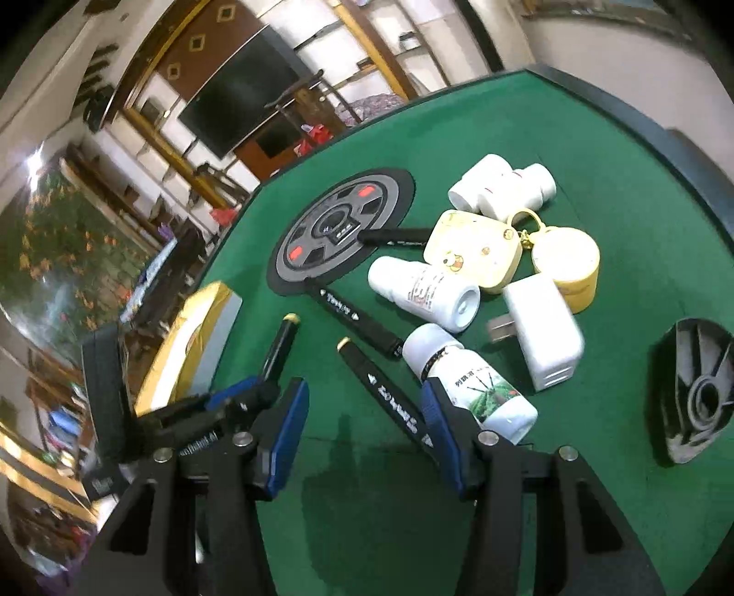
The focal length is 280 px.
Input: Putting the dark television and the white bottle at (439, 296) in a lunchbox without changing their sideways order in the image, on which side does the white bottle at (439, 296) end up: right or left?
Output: right
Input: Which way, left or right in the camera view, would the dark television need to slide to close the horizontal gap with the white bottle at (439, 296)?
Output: right
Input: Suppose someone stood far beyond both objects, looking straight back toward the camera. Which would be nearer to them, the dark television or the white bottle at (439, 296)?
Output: the dark television
